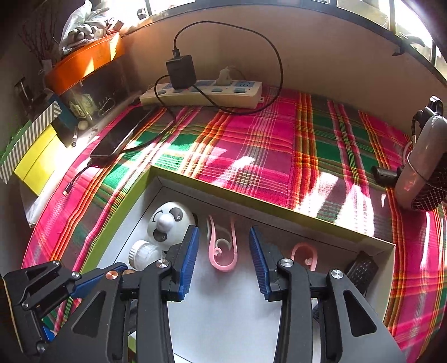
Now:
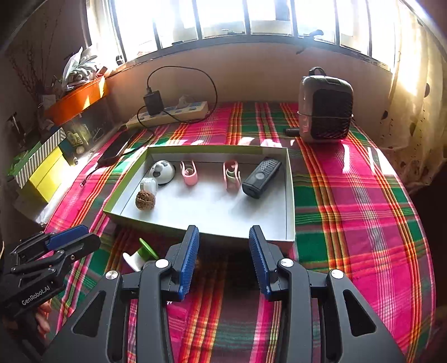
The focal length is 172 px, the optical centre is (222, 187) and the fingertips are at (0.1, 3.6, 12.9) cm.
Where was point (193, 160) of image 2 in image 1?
[232, 217]
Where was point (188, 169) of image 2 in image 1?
[221, 244]
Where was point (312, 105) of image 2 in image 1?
[435, 166]
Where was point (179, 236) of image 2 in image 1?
out of view
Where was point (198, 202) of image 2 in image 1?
[230, 317]
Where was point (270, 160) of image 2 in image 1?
[366, 263]
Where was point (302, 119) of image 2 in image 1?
[409, 172]
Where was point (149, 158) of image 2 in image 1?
[154, 183]
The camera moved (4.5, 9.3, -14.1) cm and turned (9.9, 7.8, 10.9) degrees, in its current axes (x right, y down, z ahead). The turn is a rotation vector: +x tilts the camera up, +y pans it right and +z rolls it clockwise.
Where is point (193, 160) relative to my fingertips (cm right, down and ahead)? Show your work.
Same point in image 1: (232, 217)
Lens distortion: small
Corrected for the turn = (232, 217) rotated by (-9.9, -7.8, -10.9) degrees = (217, 248)
Parallax in y = 248 - 160 = 88 px
Pixels from centre = 248 - 187 = 61 px
Depth = (focal length × move down - pixels from centre × move ahead) / parallax = (172 × 9.3 - 61 × (-14.1)) / 88 = (1599.6 - (-860.1)) / 88 = 2459.7 / 88 = 28.0 cm
Right of the camera = (x - centre x) × depth / focal length = (193 - 222) × 28.0 / 172 = -4.7 cm
Down from the camera = (y - centre y) × depth / focal length = (160 - 187) × 28.0 / 172 = -4.4 cm
Offset = (right, down, depth) - fingertips = (-4.7, -4.4, 28.0) - (0.1, 3.6, 12.9) = (-4.8, -8.0, 15.1) cm
Between the fingers? no
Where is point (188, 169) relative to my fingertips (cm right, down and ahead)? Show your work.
Same point in image 1: (221, 244)
Lens distortion: small
Corrected for the turn = (221, 244) rotated by (-9.9, -7.8, -10.9) degrees = (211, 281)
Parallax in y = 281 - 169 = 112 px
Pixels from centre = 281 - 187 = 94 px
Depth = (focal length × move down - pixels from centre × move ahead) / parallax = (172 × 9.3 - 94 × (-14.1)) / 112 = (1599.6 - (-1325.4)) / 112 = 2925 / 112 = 26.1 cm
Right of the camera = (x - centre x) × depth / focal length = (188 - 222) × 26.1 / 172 = -5.2 cm
Down from the camera = (y - centre y) × depth / focal length = (169 - 187) × 26.1 / 172 = -2.7 cm
Offset = (right, down, depth) - fingertips = (-5.2, -2.7, 26.1) - (0.1, 3.6, 12.9) = (-5.3, -6.3, 13.2) cm
Between the fingers? no
